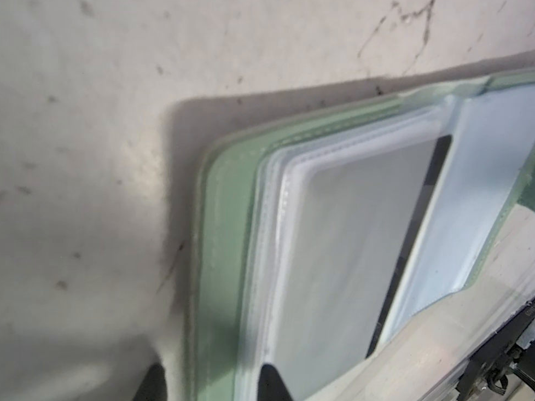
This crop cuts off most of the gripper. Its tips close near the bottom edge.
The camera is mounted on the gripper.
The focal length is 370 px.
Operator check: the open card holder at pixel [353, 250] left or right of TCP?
right

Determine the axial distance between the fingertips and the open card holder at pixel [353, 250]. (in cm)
2.6

